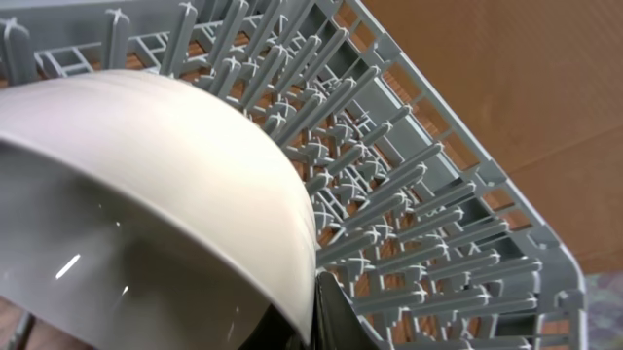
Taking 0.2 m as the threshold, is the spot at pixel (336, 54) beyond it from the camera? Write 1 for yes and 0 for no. 1
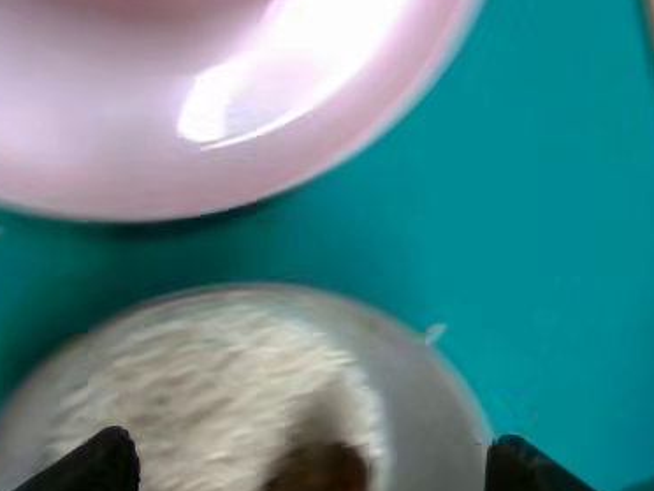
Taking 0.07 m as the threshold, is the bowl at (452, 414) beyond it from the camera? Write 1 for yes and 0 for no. 1
